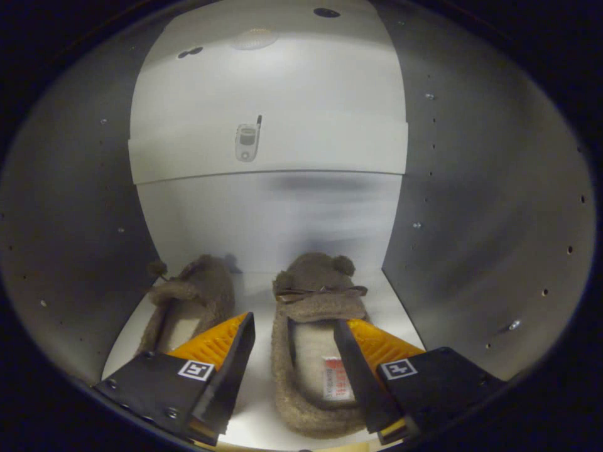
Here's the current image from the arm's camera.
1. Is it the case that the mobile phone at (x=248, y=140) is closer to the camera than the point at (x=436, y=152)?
nope
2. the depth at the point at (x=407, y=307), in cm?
20.7 cm
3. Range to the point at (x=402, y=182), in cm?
23.1 cm
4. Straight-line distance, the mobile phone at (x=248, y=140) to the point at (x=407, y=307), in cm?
29.0 cm
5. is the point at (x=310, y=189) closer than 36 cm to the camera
yep
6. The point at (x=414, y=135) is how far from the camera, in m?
0.187 m
